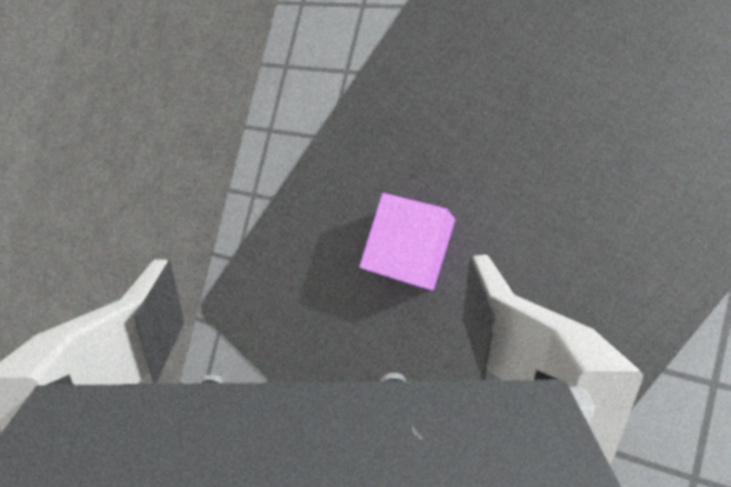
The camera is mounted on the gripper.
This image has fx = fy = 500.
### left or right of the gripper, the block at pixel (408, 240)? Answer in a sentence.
The block at pixel (408, 240) is positioned to the gripper's right.

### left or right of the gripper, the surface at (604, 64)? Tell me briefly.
The surface at (604, 64) is positioned to the gripper's right.

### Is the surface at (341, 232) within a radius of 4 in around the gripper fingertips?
No

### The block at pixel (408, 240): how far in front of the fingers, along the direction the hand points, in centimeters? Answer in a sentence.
The forward distance from the fingertips along the approach axis to the block at pixel (408, 240) is 13.2 cm.

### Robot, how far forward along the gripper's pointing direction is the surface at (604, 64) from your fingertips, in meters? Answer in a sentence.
Measured along the approach axis, the fingertips are short of the surface at (604, 64) by 0.190 m.

